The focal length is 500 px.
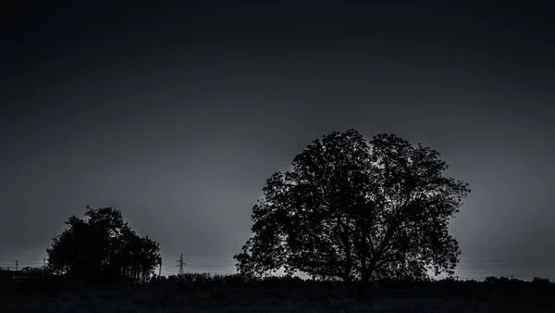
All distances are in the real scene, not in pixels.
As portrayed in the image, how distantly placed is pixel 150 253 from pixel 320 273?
43.5m

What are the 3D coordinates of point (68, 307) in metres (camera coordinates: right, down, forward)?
(-11.73, 8.50, 28.23)

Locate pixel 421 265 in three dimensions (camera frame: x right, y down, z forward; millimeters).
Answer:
(10044, 7589, 35062)

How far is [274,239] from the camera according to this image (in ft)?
120

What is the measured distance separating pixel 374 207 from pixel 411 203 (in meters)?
2.88

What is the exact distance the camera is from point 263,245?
119ft

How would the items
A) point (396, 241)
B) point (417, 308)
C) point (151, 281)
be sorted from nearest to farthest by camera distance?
point (417, 308)
point (396, 241)
point (151, 281)

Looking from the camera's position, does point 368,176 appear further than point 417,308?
Yes

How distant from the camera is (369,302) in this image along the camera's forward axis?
103 ft

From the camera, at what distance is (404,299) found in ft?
112

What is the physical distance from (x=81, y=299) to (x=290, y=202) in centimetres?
1756

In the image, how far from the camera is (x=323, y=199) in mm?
36281

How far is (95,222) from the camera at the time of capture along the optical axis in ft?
228

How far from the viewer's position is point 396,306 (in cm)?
2742

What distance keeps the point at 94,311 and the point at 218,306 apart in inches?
385

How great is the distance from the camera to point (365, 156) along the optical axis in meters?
36.8

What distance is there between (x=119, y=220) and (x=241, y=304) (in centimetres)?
4180

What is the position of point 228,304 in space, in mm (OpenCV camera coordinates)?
(-3437, 10247, 34875)

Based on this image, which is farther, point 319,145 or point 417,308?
point 319,145

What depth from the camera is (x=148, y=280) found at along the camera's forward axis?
198 feet

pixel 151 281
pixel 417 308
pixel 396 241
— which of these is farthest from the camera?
pixel 151 281

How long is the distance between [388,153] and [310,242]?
863cm

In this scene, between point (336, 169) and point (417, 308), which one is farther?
point (336, 169)
